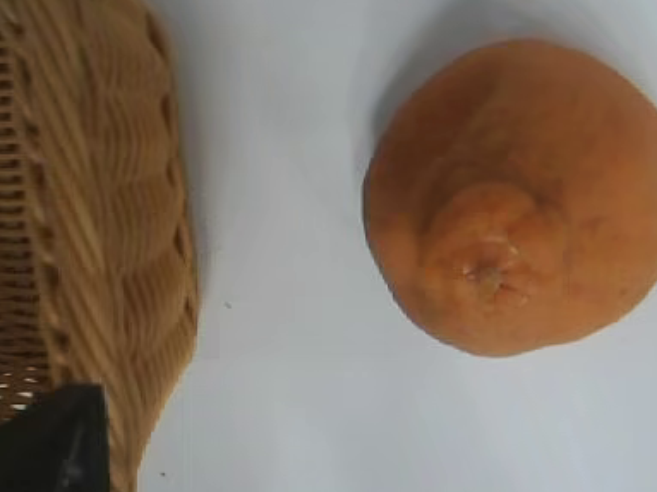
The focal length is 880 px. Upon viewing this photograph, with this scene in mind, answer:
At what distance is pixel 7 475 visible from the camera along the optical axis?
0.096 m

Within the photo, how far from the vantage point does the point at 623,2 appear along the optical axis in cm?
23.4

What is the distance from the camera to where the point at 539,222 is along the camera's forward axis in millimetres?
189

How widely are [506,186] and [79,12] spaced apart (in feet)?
0.341

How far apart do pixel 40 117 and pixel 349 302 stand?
0.390ft

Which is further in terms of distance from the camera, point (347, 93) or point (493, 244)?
point (347, 93)

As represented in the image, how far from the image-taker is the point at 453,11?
0.250 m

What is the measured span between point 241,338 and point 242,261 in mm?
27

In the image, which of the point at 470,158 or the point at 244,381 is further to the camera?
the point at 244,381

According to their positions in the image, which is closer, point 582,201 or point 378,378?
point 582,201

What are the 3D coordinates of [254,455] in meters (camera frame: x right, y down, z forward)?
(-0.025, 0.072, 0.308)

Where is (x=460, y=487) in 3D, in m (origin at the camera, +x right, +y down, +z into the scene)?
(0.043, 0.078, 0.284)

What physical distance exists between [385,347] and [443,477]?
0.047 m

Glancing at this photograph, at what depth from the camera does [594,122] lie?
205 mm

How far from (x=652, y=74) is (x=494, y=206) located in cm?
7.9

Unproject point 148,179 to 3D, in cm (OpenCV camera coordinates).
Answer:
(-4.8, -1.8, 24.2)

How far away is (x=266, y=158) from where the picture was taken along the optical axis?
0.281 m

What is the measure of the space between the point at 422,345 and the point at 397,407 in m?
0.023

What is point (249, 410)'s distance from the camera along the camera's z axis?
0.304 m

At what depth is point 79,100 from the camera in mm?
200

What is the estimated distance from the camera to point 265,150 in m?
0.280
